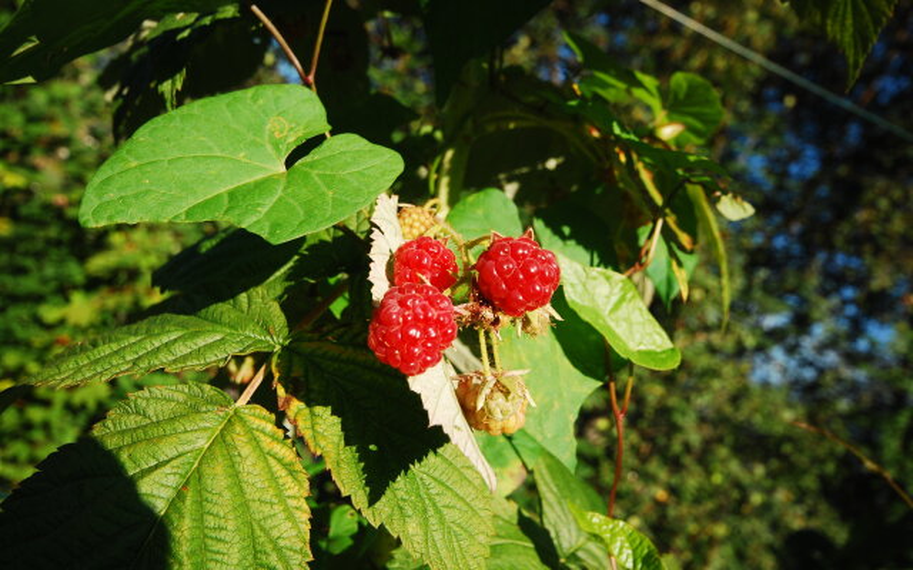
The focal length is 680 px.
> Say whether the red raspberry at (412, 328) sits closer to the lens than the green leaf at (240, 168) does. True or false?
True
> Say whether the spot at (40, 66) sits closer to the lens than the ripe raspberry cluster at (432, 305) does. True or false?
False
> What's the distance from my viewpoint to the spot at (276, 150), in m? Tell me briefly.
From where the picture was taken, the spot at (276, 150) is about 0.163 m away.
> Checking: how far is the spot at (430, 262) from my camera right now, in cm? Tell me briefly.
The range from the camera to the spot at (430, 262) is 14.7 cm.
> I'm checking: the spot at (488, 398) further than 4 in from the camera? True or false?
True
